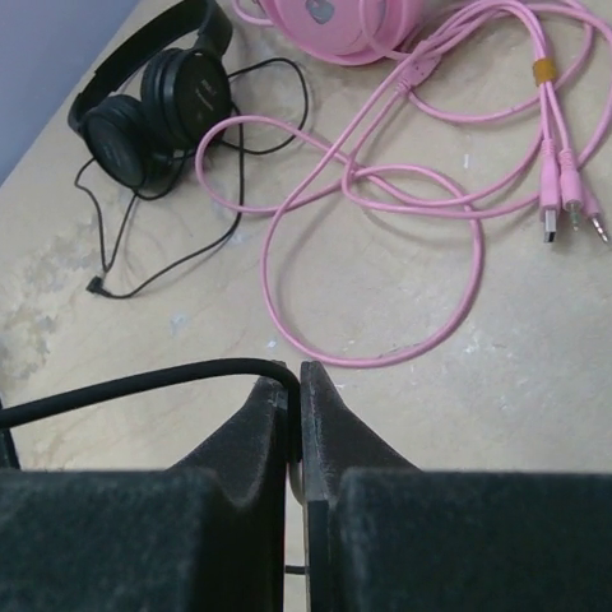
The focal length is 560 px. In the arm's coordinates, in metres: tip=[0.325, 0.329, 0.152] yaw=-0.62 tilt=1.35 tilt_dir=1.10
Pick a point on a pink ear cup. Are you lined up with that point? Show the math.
Pink ear cup: pixel (319, 24)
Going straight down, the gripper lands at: (461, 448)
Error right in the picture ≈ -0.036 m
Error up in the picture ≈ 0.238 m
Picture right, in the arm's axes = (cos(yaw), sin(yaw)) = (cos(-0.62), sin(-0.62)) = (0.814, -0.581)
Picture up, in the arm's axes = (-sin(yaw), cos(yaw)) = (0.581, 0.814)
Move = error right × picture right + error up × picture up = -0.036 × (0.814, -0.581) + 0.238 × (0.581, 0.814) = (0.109, 0.215) m
Target = tip + move = (0.325, 0.329) + (0.109, 0.215) = (0.434, 0.544) m
Length of the move = √(0.109² + 0.215²) = 0.241 m
Lined up (within 0.02 m)? 0.241 ≥ 0.02, so no
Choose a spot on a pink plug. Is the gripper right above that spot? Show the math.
Pink plug: pixel (547, 179)
Going straight down, the gripper lands at: (461, 448)
Error right in the picture ≈ 0.062 m
Error up in the picture ≈ 0.113 m
Picture right, in the arm's axes = (cos(yaw), sin(yaw)) = (cos(-0.62), sin(-0.62)) = (0.814, -0.581)
Picture up, in the arm's axes = (-sin(yaw), cos(yaw)) = (0.581, 0.814)
Move = error right × picture right + error up × picture up = 0.062 × (0.814, -0.581) + 0.113 × (0.581, 0.814) = (0.116, 0.056) m
Target = tip + move = (0.325, 0.329) + (0.116, 0.056) = (0.441, 0.385) m
Length of the move = √(0.116² + 0.056²) = 0.129 m
Lined up (within 0.02 m)? 0.129 ≥ 0.02, so no
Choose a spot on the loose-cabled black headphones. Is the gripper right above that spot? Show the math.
Loose-cabled black headphones: pixel (134, 130)
Going straight down, the gripper lands at: (461, 448)
Error right in the picture ≈ -0.189 m
Error up in the picture ≈ 0.231 m
Picture right, in the arm's axes = (cos(yaw), sin(yaw)) = (cos(-0.62), sin(-0.62)) = (0.814, -0.581)
Picture up, in the arm's axes = (-sin(yaw), cos(yaw)) = (0.581, 0.814)
Move = error right × picture right + error up × picture up = -0.189 × (0.814, -0.581) + 0.231 × (0.581, 0.814) = (-0.020, 0.298) m
Target = tip + move = (0.325, 0.329) + (-0.020, 0.298) = (0.305, 0.627) m
Length of the move = √((-0.020)² + 0.298²) = 0.299 m
Lined up (within 0.02 m)? 0.299 ≥ 0.02, so no
